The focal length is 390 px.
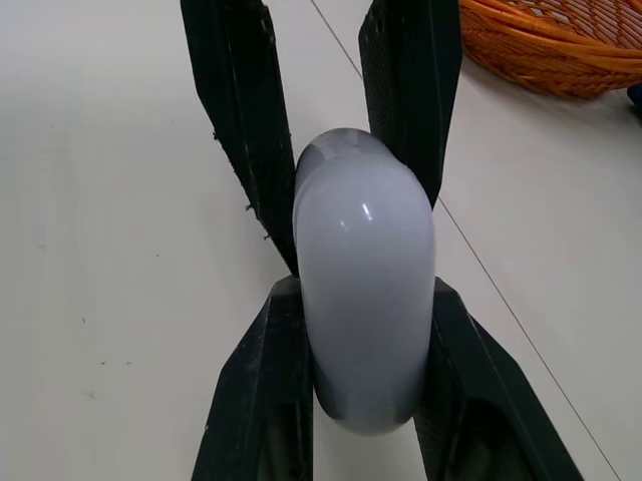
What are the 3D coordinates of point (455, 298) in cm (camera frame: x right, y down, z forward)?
(2.5, 1.1, 7.4)

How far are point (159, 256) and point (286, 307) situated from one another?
145 mm

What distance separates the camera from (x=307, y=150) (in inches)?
3.20

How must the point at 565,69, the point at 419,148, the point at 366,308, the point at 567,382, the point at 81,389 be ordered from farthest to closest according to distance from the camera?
the point at 565,69 → the point at 567,382 → the point at 81,389 → the point at 419,148 → the point at 366,308

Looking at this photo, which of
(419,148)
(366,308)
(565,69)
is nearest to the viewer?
(366,308)

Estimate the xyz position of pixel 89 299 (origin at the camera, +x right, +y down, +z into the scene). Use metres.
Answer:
(-0.105, 0.026, 0.174)

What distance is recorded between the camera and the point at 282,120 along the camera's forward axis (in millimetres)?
78

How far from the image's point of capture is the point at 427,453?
6.9cm

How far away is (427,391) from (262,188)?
5.0cm

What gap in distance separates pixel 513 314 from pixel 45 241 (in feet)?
0.837

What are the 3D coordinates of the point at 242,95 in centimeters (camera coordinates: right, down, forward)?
(-1.6, -2.8, 7.6)

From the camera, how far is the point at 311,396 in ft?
0.199

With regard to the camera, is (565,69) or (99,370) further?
(565,69)

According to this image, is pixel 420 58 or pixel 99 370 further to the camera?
pixel 99 370

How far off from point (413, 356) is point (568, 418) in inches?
7.63

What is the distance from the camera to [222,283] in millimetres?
196

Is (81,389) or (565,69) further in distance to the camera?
(565,69)

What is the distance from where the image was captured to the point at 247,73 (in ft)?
0.248

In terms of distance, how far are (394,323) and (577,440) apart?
20.1cm

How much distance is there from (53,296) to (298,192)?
6.16 inches

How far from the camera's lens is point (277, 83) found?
7.7 centimetres

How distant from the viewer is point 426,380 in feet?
0.229

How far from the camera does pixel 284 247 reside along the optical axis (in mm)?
83
